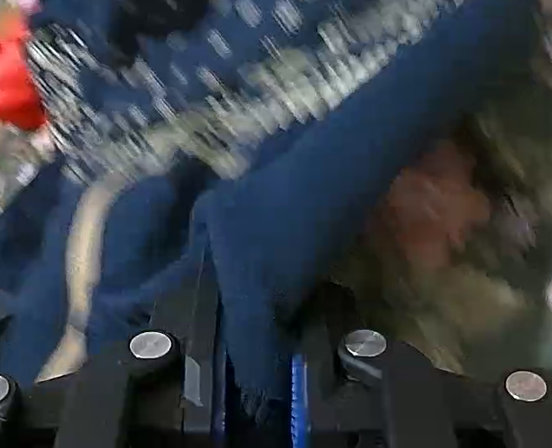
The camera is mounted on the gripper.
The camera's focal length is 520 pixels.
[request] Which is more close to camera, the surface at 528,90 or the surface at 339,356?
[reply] The closer one is the surface at 339,356.
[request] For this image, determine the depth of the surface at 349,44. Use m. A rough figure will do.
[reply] Approximately 0.22 m.
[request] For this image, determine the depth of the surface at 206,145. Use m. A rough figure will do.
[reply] It's about 0.26 m away.
